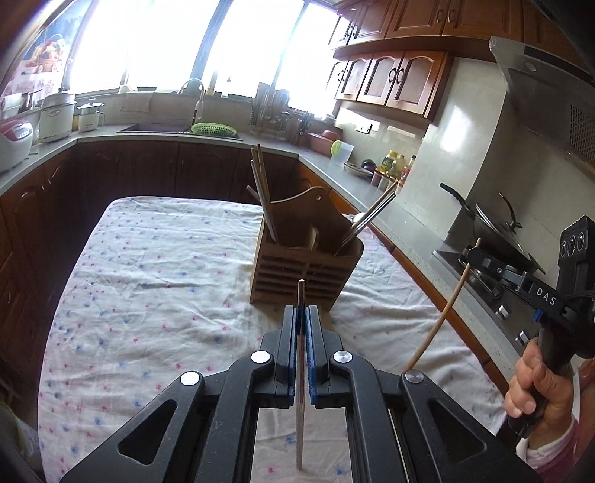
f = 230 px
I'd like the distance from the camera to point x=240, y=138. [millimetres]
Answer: 1392
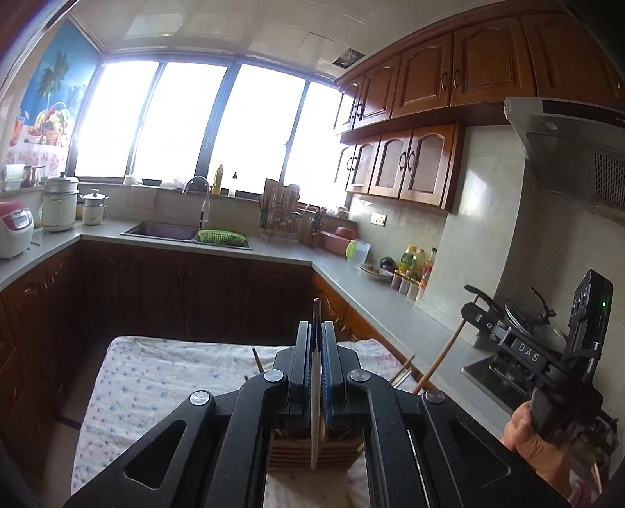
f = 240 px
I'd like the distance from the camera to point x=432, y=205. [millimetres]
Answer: 1049
